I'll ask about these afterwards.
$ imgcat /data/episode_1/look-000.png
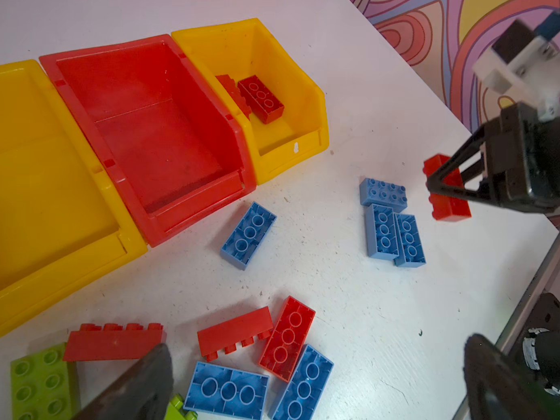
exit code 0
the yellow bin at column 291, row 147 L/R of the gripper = left
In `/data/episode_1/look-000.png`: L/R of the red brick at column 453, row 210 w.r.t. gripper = right
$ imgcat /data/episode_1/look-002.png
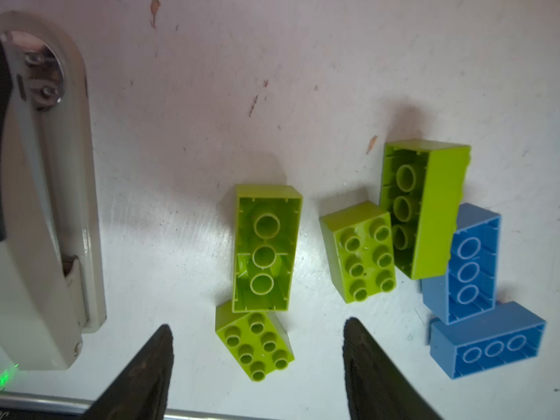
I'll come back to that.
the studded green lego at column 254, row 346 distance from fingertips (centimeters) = 5.8
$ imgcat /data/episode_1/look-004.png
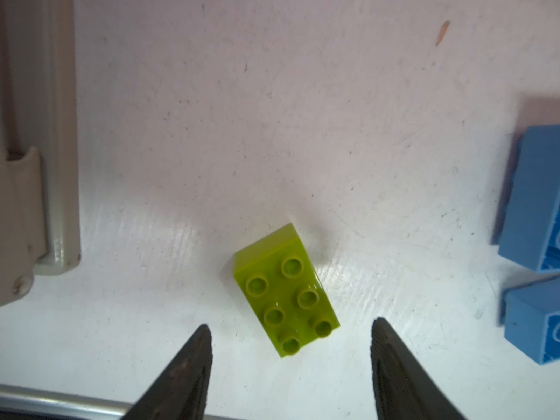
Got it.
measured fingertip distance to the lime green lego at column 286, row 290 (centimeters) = 1.9
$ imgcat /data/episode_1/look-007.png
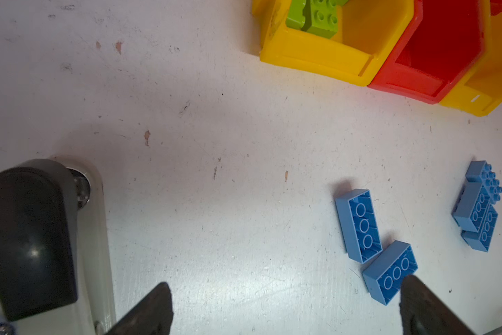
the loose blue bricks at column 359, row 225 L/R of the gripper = right
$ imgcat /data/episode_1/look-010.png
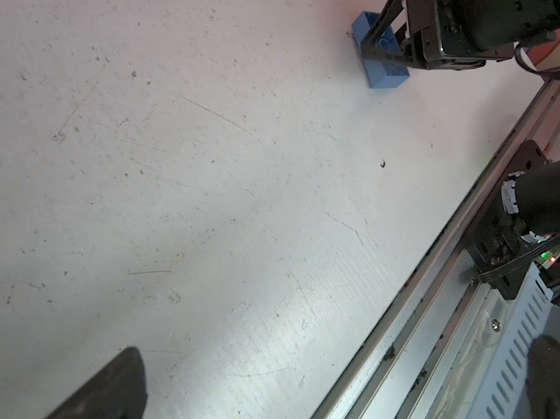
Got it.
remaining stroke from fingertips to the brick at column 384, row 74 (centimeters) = 25.2
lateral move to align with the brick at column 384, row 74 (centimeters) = right 6.2
